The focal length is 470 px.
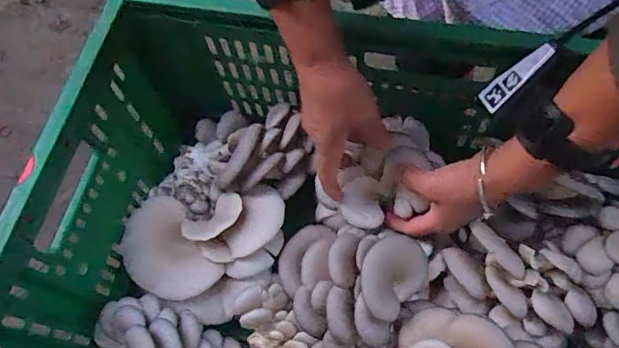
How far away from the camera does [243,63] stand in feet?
1.645

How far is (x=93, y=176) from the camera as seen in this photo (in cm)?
44.3

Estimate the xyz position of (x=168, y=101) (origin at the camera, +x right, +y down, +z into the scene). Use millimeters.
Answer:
(-165, -82, 569)

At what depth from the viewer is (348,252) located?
0.440 meters

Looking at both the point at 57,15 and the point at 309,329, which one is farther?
the point at 57,15

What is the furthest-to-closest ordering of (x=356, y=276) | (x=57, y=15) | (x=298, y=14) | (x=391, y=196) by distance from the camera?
(x=57, y=15) → (x=391, y=196) → (x=356, y=276) → (x=298, y=14)

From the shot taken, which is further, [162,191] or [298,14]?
[162,191]

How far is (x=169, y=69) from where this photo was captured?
1.822 feet

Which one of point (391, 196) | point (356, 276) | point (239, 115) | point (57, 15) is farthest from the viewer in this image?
point (57, 15)

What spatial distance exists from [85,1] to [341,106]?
1.471m

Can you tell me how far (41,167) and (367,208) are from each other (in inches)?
11.42

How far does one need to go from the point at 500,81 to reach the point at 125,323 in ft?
1.269

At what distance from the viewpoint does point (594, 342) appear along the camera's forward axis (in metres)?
0.436

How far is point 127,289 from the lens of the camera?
508 mm

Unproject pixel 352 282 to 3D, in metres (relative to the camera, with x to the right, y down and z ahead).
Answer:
(0.041, 0.104, 0.432)

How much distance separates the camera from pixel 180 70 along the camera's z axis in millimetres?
574

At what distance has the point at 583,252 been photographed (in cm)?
42.7

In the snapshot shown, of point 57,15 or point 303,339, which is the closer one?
point 303,339

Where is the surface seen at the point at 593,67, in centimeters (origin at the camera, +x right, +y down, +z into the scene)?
(19.0, -7.0, 32.2)

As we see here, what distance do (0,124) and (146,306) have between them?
1.090 metres

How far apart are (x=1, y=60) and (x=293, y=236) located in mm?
1264

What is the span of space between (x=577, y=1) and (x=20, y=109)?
4.399 ft

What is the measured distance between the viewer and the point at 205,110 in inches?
24.89
